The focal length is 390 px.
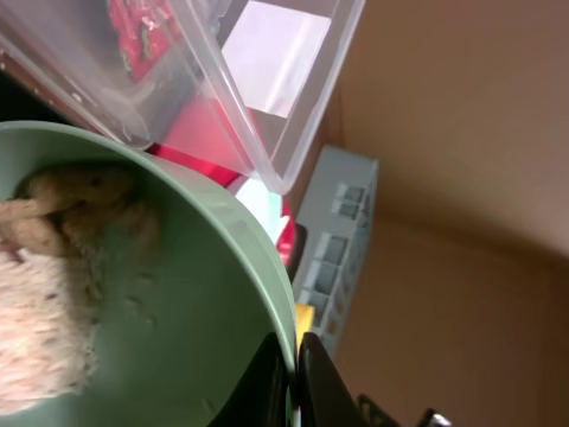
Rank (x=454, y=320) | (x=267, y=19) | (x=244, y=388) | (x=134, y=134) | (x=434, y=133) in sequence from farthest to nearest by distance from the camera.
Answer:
(x=454, y=320)
(x=434, y=133)
(x=267, y=19)
(x=134, y=134)
(x=244, y=388)

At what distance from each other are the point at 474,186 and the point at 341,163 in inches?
12.86

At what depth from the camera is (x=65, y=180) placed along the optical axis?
4.49 inches

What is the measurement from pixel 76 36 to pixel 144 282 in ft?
0.39

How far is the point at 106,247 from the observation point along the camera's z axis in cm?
12.9

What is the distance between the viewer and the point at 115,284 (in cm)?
13.3

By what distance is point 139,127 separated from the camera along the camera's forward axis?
0.759 feet

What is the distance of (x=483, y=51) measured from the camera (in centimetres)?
50.5

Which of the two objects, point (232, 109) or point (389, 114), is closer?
point (232, 109)

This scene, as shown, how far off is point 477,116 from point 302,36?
0.49m

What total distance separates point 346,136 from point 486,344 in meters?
0.63

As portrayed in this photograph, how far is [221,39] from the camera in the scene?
250 millimetres

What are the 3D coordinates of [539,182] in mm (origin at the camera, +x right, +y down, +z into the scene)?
(483, -59, 709)

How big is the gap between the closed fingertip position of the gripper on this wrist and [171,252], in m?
0.06

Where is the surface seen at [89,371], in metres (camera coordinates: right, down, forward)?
(-0.069, 0.056, 0.136)

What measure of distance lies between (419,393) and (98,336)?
3.269 feet

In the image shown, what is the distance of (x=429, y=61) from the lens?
0.56 metres

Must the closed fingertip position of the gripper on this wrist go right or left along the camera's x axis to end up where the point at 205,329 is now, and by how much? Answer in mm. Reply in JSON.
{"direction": "left", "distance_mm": 28}

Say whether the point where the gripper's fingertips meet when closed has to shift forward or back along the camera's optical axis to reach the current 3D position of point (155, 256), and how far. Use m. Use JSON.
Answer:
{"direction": "forward", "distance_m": 0.035}

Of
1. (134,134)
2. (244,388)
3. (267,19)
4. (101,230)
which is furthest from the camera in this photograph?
(267,19)

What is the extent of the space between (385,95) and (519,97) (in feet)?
0.67

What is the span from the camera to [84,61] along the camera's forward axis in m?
0.18

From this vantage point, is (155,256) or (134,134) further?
(134,134)

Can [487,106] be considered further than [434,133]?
No

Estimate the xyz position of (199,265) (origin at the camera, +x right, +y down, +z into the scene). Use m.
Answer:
(-0.028, 0.017, 0.127)

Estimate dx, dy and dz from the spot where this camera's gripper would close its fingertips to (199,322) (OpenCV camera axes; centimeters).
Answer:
(-3.0, 0.3, 3.6)

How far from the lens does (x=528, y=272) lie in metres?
0.96
